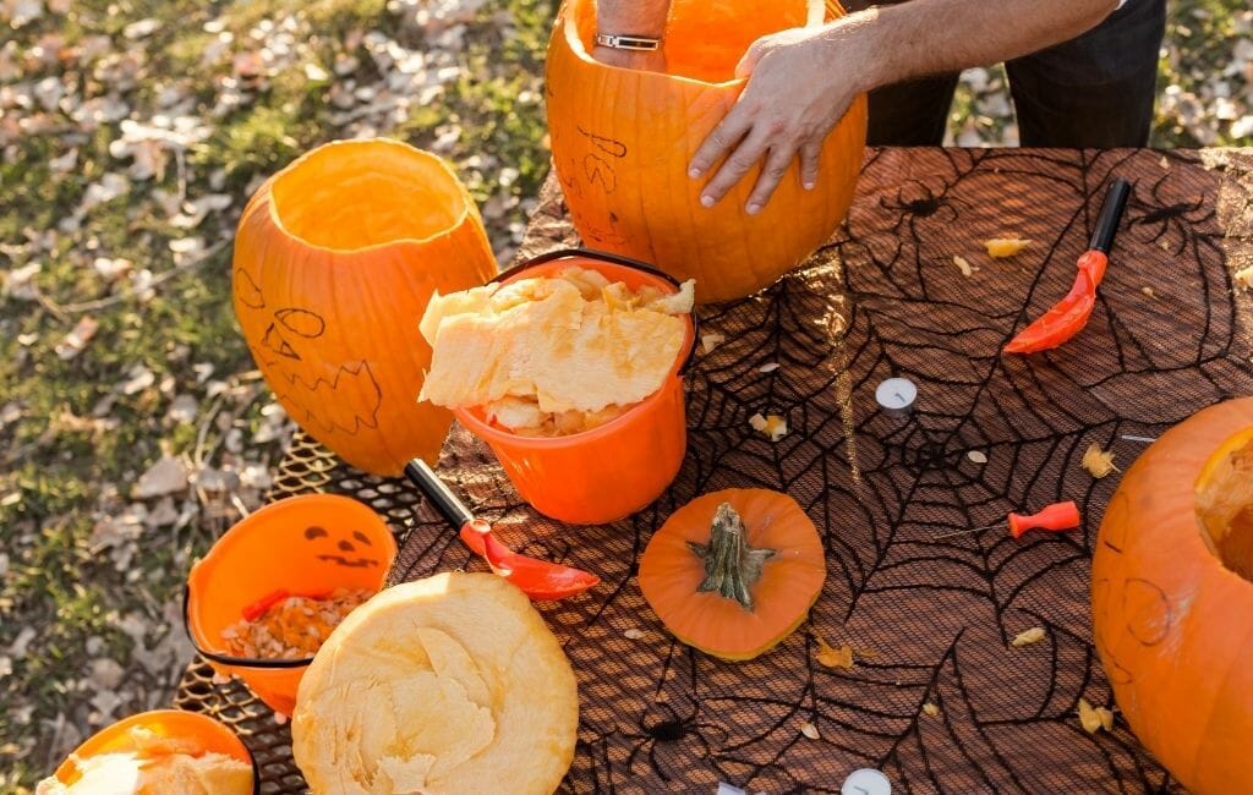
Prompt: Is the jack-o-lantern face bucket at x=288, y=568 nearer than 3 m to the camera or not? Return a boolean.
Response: true

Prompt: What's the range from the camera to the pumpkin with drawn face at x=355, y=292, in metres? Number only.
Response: 1.48

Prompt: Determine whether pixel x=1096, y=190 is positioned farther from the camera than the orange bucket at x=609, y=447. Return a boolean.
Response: true

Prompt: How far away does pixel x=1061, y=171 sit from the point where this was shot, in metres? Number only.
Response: 1.44

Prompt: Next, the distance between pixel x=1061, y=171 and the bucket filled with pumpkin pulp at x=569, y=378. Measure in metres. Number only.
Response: 0.53

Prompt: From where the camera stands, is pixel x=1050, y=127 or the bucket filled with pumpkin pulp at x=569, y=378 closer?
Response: bucket filled with pumpkin pulp at x=569, y=378

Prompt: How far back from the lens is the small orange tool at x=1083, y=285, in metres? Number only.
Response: 1.32

